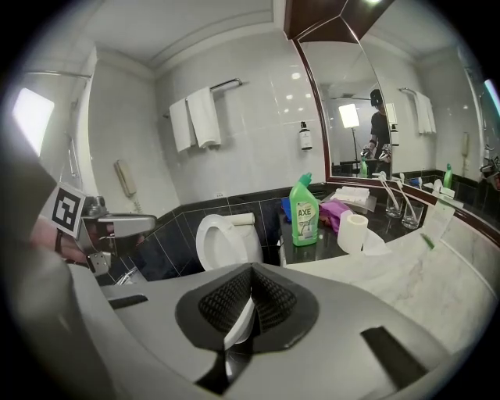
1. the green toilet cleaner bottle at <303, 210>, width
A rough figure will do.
The breadth of the green toilet cleaner bottle at <303, 210> is about 85 mm.
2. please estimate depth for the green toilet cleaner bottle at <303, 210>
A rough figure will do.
The green toilet cleaner bottle at <303, 210> appears at a camera distance of 333 mm.
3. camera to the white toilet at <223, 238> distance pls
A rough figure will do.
The camera is separated from the white toilet at <223, 238> by 712 mm.
